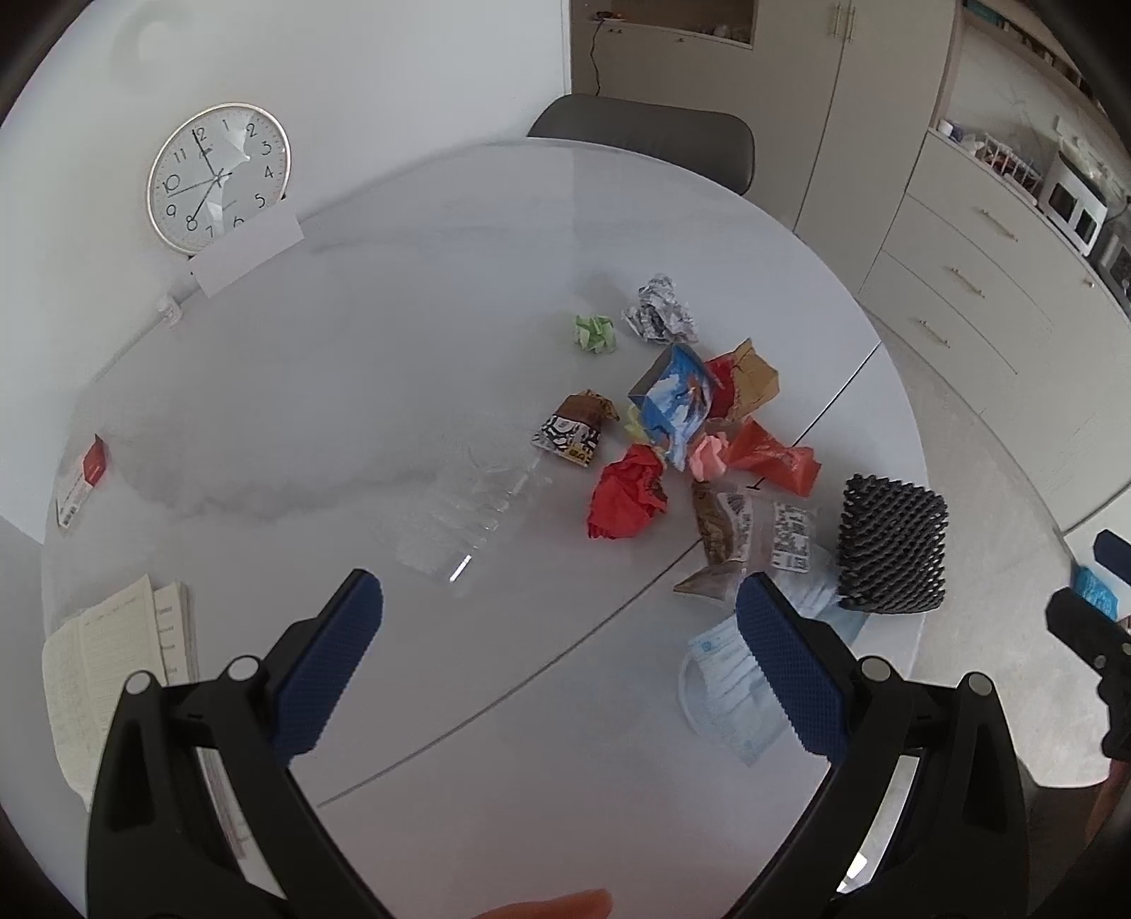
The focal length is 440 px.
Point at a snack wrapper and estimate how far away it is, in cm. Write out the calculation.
Location: (626, 499)
Edges: (627, 451), (627, 537)
Span in pixels = 537 − 451 = 86 px
Physical span ≈ 5.7 cm
Distance from the camera = focal length × physical span / span in pixels = 440 × 5.7 / 86 = 29.2 cm
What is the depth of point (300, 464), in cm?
33.9
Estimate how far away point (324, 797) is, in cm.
20.6
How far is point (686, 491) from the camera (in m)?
0.32
